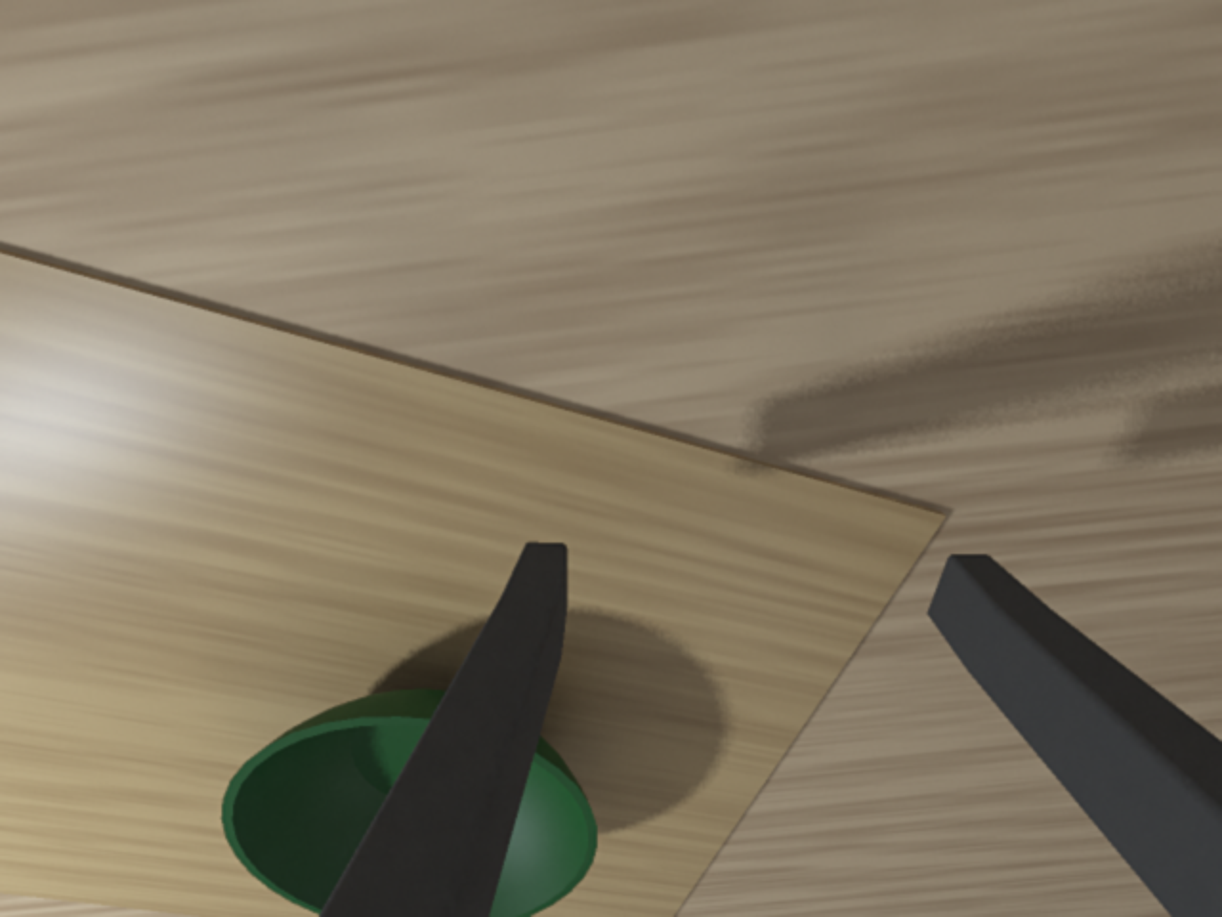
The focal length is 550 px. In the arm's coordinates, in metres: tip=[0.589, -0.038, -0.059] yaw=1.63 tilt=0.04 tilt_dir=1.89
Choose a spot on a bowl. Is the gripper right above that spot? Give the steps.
Bowl: pixel (346, 784)
Spot straight below the gripper: (716, 490)
Offset right in the image ≈ -0.117 m
Offset up in the image ≈ -0.113 m
Image right, in the arm's axes = (cos(yaw), sin(yaw)) = (cos(1.63), sin(1.63)) = (-0.059, 0.998)
Image up, in the arm's axes = (-sin(yaw), cos(yaw)) = (-0.998, -0.059)
Move = offset right × image right + offset up × image up = -0.117 × (-0.059, 0.998) + (-0.113) × (-0.998, -0.059) = (0.120, -0.110) m
New position = tip + move = (0.589, -0.038) + (0.120, -0.110) = (0.709, -0.148) m
Length of the move = √(0.120² + (-0.110)²) = 0.163 m
Lined up (within 0.02 m)? 0.163 ≥ 0.02, so no
